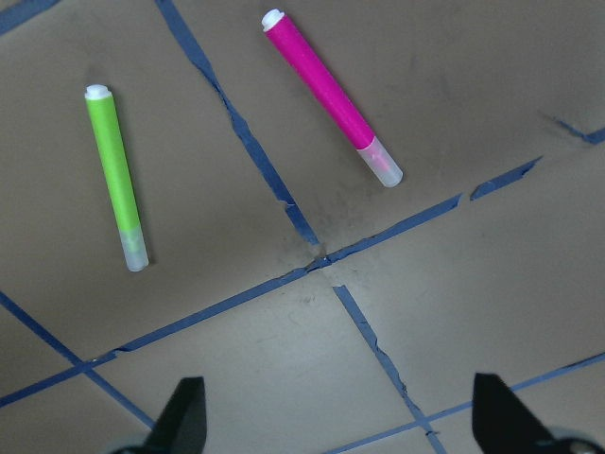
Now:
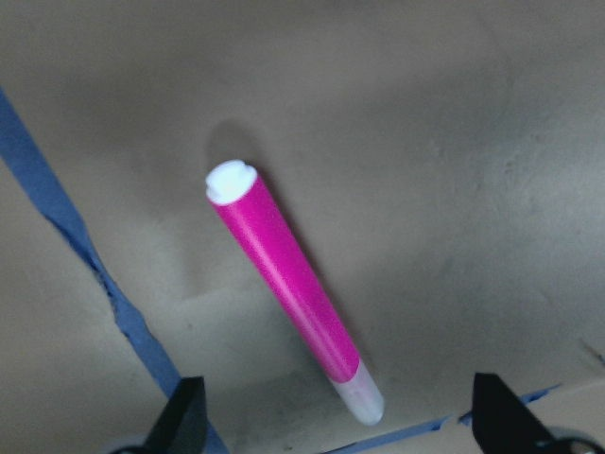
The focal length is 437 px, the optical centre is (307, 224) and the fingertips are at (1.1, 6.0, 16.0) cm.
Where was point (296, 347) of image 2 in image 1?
[335, 136]
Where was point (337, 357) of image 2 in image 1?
[356, 129]
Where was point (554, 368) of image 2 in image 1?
[531, 142]
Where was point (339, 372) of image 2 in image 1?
[360, 140]
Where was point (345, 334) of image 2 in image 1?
[360, 117]
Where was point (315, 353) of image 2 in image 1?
[342, 126]
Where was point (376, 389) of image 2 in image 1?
[393, 161]
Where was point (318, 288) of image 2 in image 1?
[337, 86]
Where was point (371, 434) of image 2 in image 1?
[406, 215]
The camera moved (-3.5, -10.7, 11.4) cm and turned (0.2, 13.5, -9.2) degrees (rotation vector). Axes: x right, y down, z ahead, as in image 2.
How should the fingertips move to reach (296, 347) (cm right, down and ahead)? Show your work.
Match in image 1: (335, 136)
Lens distortion: small
With the camera's turn undone = (335, 136) rotated by (-0.2, -13.5, 9.2) degrees = (246, 134)
Disparity in y = 134 − 347 = -213 px
Pixels from centre = 134 − 224 = -90 px
Depth = (focal length × move down − pixels from centre × move ahead) ÷ disparity = (437 × (-10.7) − (-90) × 11.4) ÷ (-213) = (-4675.9 − (-1026)) ÷ (-213) = -3649.9 ÷ (-213) = 17.1 cm
Right of the camera = (x − centre x) × depth ÷ focal length = (296 − 307) × 17.1 ÷ 437 = -0.4 cm
Down from the camera = (y − centre y) × depth ÷ focal length = (347 − 224) × 17.1 ÷ 437 = 4.8 cm
Offset = (right, down, depth) − fingertips = (-0.4, 4.8, 17.1) − (1.1, 6.0, 16.0) = (-1.5, -1.2, 1.1) cm
Between the fingers? maybe
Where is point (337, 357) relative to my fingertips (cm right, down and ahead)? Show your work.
Match in image 1: (356, 129)
Lens distortion: small
With the camera's turn undone = (356, 129) rotated by (-0.2, -13.5, 9.2) degrees = (267, 132)
Disparity in y = 132 − 357 = -225 px
Pixels from centre = 132 − 224 = -92 px
Depth = (focal length × move down − pixels from centre × move ahead) ÷ disparity = (437 × (-10.7) − (-92) × 11.4) ÷ (-225) = (-4675.9 − (-1048.8)) ÷ (-225) = -3627.1 ÷ (-225) = 16.1 cm
Right of the camera = (x − centre x) × depth ÷ focal length = (337 − 307) × 16.1 ÷ 437 = 1.1 cm
Down from the camera = (y − centre y) × depth ÷ focal length = (357 − 224) × 16.1 ÷ 437 = 4.9 cm
Offset = (right, down, depth) − fingertips = (1.1, 4.9, 16.1) − (1.1, 6.0, 16.0) = (0.0, -1.1, 0.1) cm
Between the fingers? maybe
